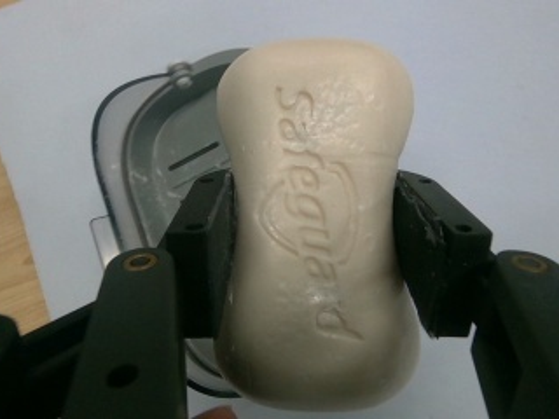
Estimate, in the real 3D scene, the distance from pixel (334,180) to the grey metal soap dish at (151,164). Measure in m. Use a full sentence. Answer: The estimated distance from the grey metal soap dish at (151,164) to pixel (334,180) is 0.099 m.
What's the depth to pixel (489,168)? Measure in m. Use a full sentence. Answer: Relative to the camera, pixel (489,168) sits at a depth of 0.184 m.
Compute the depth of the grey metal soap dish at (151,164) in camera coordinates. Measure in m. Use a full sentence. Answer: The distance from the camera to the grey metal soap dish at (151,164) is 0.160 m.
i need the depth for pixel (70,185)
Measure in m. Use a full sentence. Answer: The distance between the camera and pixel (70,185) comes out to 0.182 m.
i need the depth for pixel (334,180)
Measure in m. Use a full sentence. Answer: The image puts pixel (334,180) at a depth of 0.088 m.
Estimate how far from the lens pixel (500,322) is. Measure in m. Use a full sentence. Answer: The range from the camera to pixel (500,322) is 0.067 m.
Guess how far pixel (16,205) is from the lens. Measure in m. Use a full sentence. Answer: Along the camera's viewing axis, pixel (16,205) is 0.188 m out.
